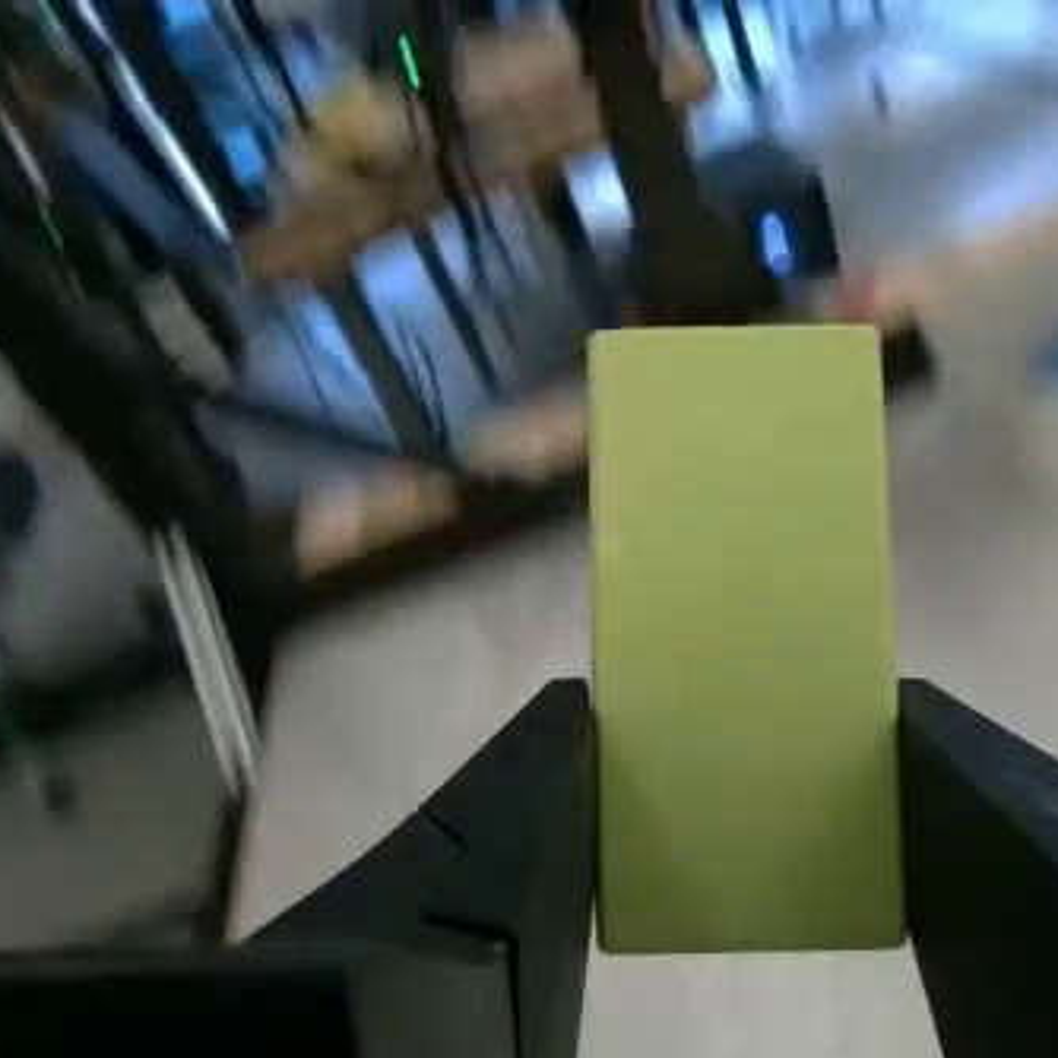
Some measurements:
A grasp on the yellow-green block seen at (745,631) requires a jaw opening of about 0.03 m.
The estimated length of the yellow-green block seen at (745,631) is 0.06 m.
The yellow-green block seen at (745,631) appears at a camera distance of 0.10 m.
